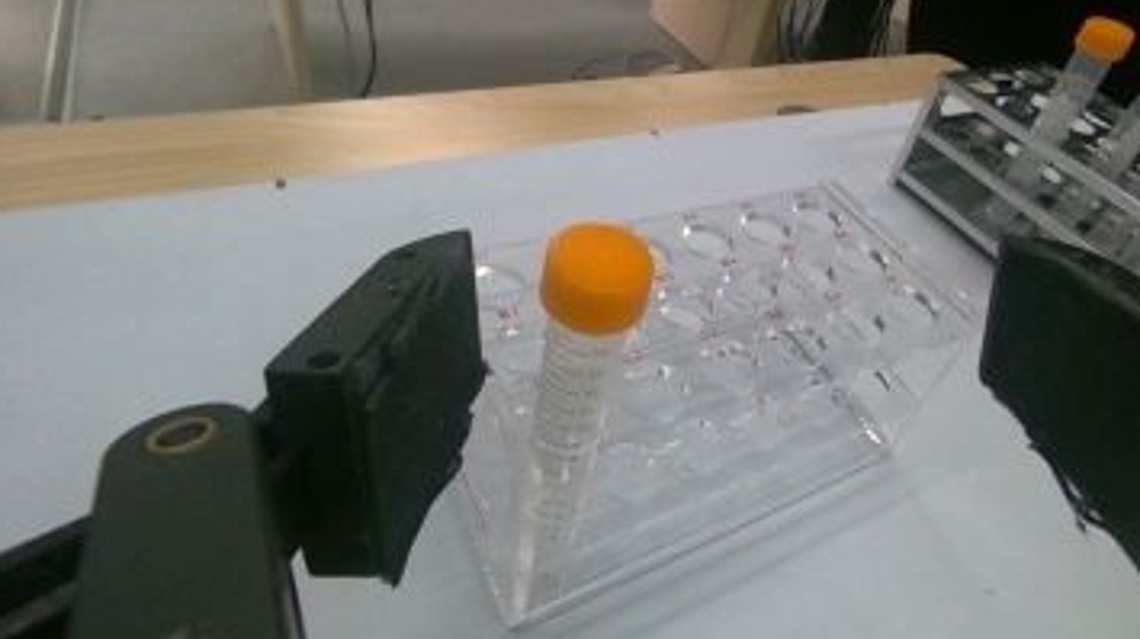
Exceeds 5 cm in width: the orange cap located at (598, 261)?
a. No
b. Yes
a
Of the centrifuge tube located at (1103, 40) and the orange cap located at (598, 261), which has the smaller depth?
a. the orange cap
b. the centrifuge tube
a
